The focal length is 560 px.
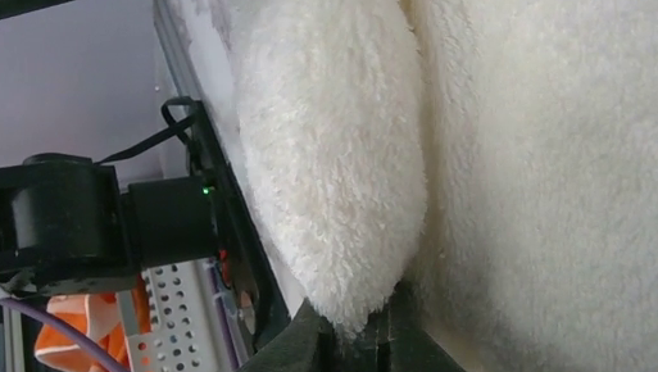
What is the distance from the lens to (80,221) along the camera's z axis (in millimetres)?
360

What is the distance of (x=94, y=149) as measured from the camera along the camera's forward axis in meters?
0.708

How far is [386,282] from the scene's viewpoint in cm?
11.9

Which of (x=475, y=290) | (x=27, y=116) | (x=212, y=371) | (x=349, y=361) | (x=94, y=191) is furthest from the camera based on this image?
(x=27, y=116)

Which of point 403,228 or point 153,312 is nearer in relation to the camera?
point 403,228

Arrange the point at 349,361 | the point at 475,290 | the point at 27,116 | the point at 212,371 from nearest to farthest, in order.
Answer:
the point at 349,361 < the point at 475,290 < the point at 212,371 < the point at 27,116

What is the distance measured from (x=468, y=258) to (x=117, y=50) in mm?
581

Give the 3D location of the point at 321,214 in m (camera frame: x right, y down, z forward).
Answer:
(-0.001, 0.006, 0.117)

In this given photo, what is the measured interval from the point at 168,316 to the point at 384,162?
532 millimetres

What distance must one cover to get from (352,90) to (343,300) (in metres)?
0.044

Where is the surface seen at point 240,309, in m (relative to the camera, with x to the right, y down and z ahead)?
(-0.065, 0.093, 0.420)

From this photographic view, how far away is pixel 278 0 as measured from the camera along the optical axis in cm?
12.5

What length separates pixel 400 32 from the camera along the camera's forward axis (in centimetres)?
12.4

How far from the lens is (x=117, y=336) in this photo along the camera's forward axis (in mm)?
599

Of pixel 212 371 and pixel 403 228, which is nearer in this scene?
pixel 403 228

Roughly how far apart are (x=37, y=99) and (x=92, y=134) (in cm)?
7.2

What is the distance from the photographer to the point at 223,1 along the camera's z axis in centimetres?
34.9

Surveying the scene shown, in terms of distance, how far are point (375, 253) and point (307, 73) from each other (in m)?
0.041

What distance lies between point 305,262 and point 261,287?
0.812ft

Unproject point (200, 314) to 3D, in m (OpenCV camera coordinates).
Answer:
(-0.137, 0.140, 0.609)

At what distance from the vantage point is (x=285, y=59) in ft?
0.401

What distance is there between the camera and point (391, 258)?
0.120 metres

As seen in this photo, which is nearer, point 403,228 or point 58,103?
point 403,228
